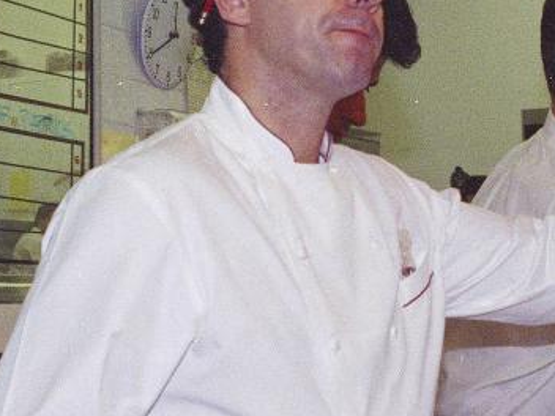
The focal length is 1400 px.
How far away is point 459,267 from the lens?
7.01 ft

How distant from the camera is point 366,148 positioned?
630 cm

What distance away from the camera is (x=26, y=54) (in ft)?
12.2

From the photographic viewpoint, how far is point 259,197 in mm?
1858

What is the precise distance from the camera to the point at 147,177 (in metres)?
1.72

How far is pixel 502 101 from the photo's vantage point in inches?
253

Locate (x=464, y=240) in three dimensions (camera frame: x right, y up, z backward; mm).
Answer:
(288, -50, -2145)

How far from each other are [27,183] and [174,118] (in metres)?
0.64

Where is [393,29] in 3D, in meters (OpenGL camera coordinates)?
(0.20, 0.31, -2.48)

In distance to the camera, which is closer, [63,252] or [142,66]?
[63,252]

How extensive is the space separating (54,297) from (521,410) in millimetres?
1547

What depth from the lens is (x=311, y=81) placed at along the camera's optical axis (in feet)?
6.40

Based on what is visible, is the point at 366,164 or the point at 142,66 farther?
the point at 142,66

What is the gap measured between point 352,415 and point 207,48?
0.67 m

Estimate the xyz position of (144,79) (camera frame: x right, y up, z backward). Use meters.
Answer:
(-0.39, 0.38, -4.23)

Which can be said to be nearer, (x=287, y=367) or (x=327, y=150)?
(x=287, y=367)

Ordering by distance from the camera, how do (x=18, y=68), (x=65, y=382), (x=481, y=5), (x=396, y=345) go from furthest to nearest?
(x=481, y=5)
(x=18, y=68)
(x=396, y=345)
(x=65, y=382)

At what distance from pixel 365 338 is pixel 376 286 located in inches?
4.0

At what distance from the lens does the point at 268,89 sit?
1.98 metres

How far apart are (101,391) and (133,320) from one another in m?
0.09

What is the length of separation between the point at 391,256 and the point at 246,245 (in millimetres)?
292

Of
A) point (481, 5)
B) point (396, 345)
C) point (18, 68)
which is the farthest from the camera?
point (481, 5)

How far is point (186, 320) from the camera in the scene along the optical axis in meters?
1.67
